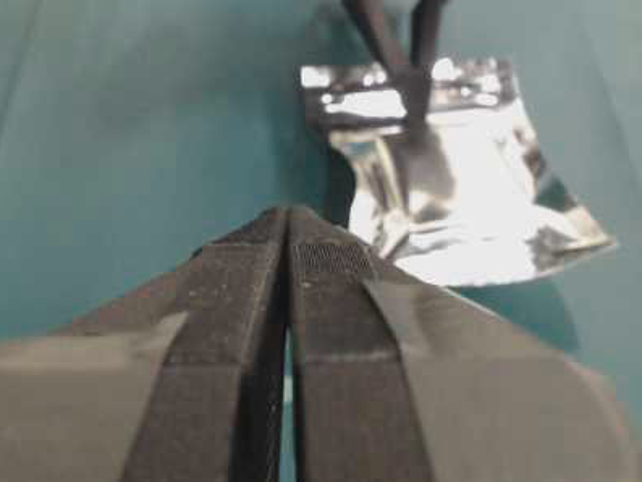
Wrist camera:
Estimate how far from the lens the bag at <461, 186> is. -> ~47.8 centimetres.
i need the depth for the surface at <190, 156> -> ~49.2 centimetres.
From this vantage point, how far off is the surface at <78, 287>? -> ~43.4 centimetres.
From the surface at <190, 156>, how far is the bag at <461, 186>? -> ~13.0 centimetres.
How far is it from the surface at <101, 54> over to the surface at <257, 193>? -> ~13.6 centimetres.
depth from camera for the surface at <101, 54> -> ~54.4 centimetres.
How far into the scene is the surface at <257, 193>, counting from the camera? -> ~47.5 centimetres.
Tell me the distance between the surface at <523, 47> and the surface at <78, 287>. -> ~27.6 centimetres.
